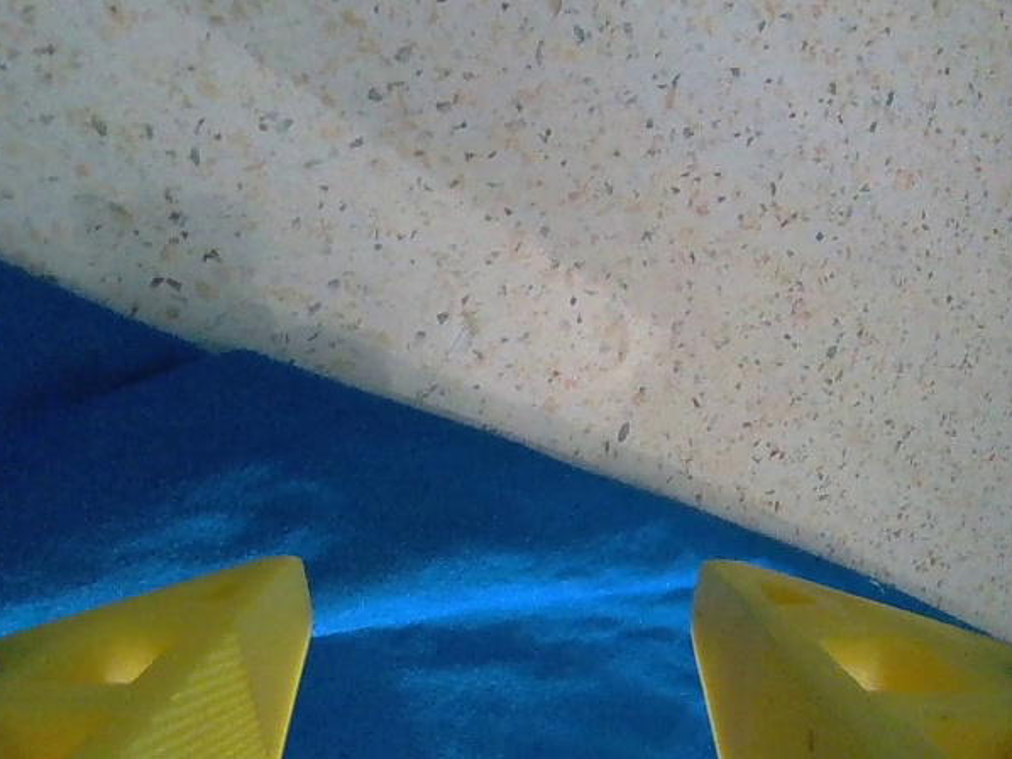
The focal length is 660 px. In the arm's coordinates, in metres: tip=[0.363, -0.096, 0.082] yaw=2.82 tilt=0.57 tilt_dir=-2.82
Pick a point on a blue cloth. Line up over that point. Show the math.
Blue cloth: at (500, 590)
Where the gripper would land: (376, 471)
Gap right in the picture ≈ 0.030 m
Gap up in the picture ≈ -0.034 m
Picture right, in the arm's axes = (cos(yaw), sin(yaw)) = (cos(2.82), sin(2.82)) = (-0.949, 0.316)
Picture up, in the arm's axes = (-sin(yaw), cos(yaw)) = (-0.316, -0.949)
Move = gap right × picture right + gap up × picture up = 0.030 × (-0.949, 0.316) + (-0.034) × (-0.316, -0.949) = (-0.018, 0.042) m
Goal = tip + move = (0.363, -0.096) + (-0.018, 0.042) = (0.345, -0.054) m
Distance to move = √((-0.018)² + 0.042²) = 0.046 m
Lined up to begin with (within 0.02 m)? 0.046 ≥ 0.02, so no
